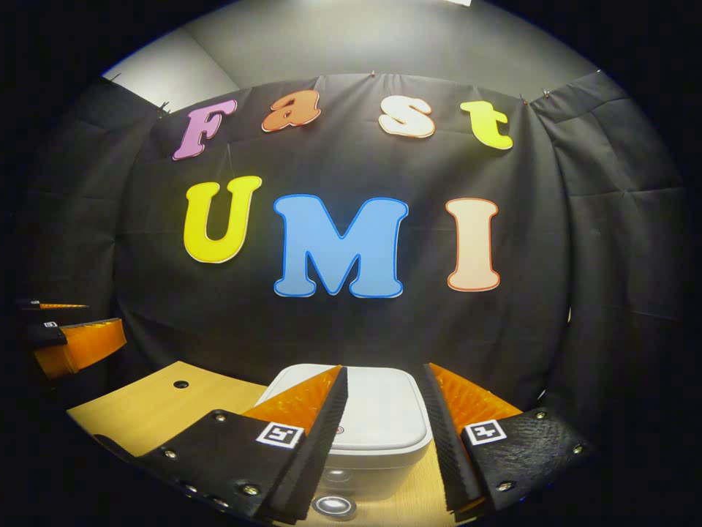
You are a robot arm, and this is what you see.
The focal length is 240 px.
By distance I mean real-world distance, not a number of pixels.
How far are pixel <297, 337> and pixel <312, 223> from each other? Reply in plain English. Close to 347 mm.
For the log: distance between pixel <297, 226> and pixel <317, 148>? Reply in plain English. Looks like 263 mm.
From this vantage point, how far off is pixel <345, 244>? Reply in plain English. I'd say 590 mm.
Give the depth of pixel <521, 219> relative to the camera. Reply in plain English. Close to 576 mm.
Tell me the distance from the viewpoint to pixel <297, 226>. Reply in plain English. 594 mm or so.
